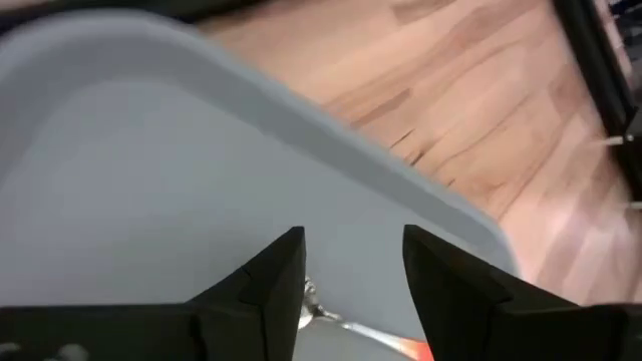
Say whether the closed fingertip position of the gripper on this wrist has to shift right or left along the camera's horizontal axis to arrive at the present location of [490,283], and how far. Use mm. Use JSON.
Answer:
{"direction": "right", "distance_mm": 24}

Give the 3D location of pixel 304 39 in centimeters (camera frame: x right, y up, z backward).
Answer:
(-1.3, 9.8, -22.0)

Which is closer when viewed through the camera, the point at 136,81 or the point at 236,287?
the point at 236,287

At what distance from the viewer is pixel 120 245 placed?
0.151 meters

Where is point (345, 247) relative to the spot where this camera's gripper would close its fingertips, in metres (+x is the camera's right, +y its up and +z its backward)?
(0.004, -0.022, -0.101)

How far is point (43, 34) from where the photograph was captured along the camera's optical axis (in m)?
0.129

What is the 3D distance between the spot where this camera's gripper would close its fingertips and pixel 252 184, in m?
0.094

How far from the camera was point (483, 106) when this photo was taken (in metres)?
0.314

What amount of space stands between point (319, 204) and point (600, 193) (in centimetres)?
42.1

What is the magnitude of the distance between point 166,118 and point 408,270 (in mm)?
141

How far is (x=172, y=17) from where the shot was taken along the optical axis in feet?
0.548

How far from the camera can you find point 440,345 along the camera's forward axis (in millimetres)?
79

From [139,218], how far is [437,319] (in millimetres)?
141

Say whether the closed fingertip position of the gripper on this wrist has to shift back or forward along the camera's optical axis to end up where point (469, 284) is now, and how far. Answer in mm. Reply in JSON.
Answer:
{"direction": "back", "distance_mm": 43}

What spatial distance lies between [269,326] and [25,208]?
0.455ft

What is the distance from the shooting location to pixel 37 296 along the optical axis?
13.4cm

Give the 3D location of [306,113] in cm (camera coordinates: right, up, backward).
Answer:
(-1.0, 4.0, -18.7)

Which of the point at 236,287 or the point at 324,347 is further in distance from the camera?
the point at 324,347

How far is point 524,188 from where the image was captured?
1.082 feet

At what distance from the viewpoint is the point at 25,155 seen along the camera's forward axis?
137mm

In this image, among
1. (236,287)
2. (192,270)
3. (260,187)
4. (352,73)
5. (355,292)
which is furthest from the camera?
(352,73)

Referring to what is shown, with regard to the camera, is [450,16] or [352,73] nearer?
[352,73]

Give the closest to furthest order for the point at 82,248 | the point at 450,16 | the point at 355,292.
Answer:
1. the point at 82,248
2. the point at 355,292
3. the point at 450,16

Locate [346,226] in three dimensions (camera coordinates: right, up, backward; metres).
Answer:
(0.015, -0.028, -0.214)

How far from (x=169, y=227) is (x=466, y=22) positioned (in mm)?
327

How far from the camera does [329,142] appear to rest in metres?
0.200

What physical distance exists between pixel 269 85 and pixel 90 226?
11.0 centimetres
